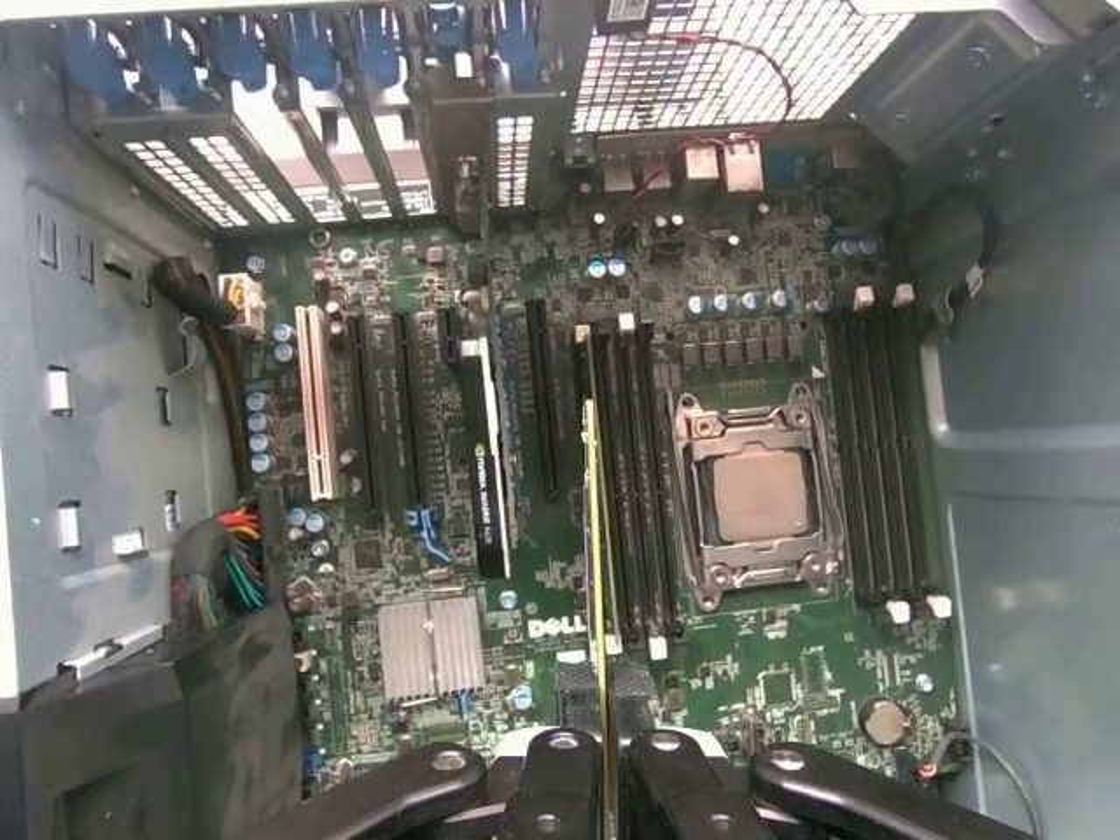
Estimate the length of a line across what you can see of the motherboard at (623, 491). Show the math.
True span ~ 30.4 cm
Opposite edges: (285, 538), (923, 450)
Span in the image = sqrt((923 - 285)**2 + (538 - 450)**2) = 644 px
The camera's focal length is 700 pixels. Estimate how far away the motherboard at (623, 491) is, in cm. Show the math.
Distance = focal length * true span / span in the image = 700 * 30.4 / 644 = 33.0 cm
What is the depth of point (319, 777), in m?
0.31
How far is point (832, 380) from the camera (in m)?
0.34
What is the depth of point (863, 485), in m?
0.34
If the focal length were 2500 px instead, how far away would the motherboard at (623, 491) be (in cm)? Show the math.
Distance = focal length * true span / span in the image = 2500 * 30.4 / 644 = 118.0 cm
